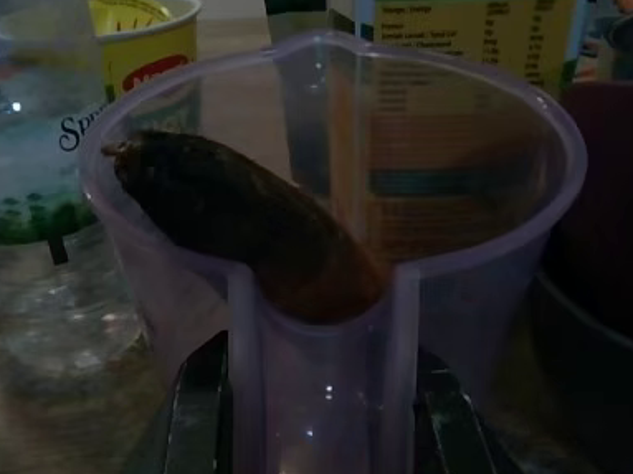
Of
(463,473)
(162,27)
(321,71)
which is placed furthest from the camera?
(162,27)

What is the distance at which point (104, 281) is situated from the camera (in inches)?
9.91

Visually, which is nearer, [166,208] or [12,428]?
[166,208]

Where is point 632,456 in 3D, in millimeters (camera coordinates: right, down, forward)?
(83, 58, 180)

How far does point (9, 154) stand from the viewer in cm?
21.8

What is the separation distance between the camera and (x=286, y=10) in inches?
13.72

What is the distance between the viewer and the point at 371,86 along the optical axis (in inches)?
7.76

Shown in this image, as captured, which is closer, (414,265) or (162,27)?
(414,265)

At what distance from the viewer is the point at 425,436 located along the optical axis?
77 mm

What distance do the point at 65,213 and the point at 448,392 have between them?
0.186 meters

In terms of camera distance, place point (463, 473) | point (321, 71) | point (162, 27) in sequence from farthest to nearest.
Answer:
point (162, 27), point (321, 71), point (463, 473)

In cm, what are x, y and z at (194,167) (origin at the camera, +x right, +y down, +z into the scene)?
(-1.7, -1.0, 9.4)

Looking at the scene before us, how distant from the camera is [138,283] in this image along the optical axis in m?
0.110

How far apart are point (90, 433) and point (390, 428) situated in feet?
0.566

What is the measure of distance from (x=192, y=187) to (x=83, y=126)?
0.487 feet

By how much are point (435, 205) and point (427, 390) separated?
0.434ft

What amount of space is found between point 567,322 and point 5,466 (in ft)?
0.587

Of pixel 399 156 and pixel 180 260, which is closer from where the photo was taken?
pixel 180 260

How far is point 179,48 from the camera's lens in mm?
292

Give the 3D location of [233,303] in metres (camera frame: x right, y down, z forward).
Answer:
(-0.011, 0.009, 0.089)

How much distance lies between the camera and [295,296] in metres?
0.099

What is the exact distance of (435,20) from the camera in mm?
217
